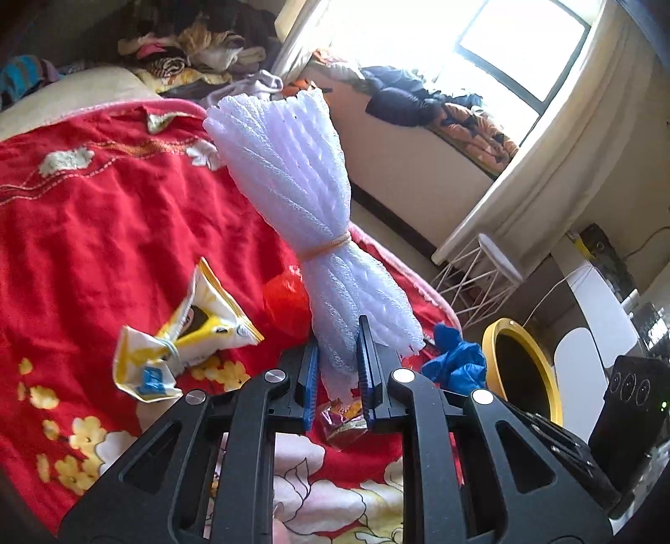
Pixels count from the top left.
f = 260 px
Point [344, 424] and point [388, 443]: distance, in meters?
Around 0.050m.
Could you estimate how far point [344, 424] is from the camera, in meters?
Around 0.161m.
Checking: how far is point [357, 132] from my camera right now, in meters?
Around 1.420m.
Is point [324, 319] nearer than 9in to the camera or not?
Yes.
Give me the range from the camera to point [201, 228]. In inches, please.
Around 9.4in.
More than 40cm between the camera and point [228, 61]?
Yes.
